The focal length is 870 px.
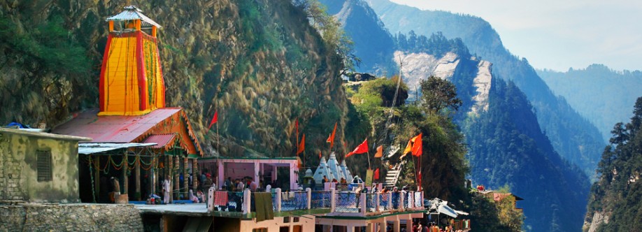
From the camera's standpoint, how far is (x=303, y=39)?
59.2 m

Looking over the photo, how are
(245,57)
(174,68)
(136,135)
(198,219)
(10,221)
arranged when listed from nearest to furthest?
1. (10,221)
2. (198,219)
3. (136,135)
4. (174,68)
5. (245,57)

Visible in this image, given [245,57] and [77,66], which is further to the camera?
[245,57]

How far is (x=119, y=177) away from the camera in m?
30.2

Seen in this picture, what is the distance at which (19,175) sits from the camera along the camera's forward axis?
23188 mm

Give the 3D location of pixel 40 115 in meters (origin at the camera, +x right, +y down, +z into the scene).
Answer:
(-10.58, -0.01, 32.84)

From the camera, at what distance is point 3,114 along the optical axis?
103 feet

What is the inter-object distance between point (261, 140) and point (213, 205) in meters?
23.4

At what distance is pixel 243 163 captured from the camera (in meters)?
39.8

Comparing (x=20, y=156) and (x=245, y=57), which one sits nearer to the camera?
(x=20, y=156)

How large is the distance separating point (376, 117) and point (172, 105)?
30854mm

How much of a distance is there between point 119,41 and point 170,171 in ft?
20.0

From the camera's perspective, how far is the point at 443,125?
245 feet

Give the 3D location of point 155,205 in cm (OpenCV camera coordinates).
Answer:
(-549, 298, 2886)

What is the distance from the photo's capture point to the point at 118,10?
3881 centimetres

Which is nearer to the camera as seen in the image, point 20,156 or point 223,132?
point 20,156

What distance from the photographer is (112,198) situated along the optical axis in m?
28.2

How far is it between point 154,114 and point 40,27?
577cm

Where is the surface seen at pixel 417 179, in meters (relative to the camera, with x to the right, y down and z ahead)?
(7.02, 4.59, 63.06)

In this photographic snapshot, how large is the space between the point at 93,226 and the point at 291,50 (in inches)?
1331

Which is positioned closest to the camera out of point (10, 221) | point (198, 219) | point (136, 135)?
point (10, 221)

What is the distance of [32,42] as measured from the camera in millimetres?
33125

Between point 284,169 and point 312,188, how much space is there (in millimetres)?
10221
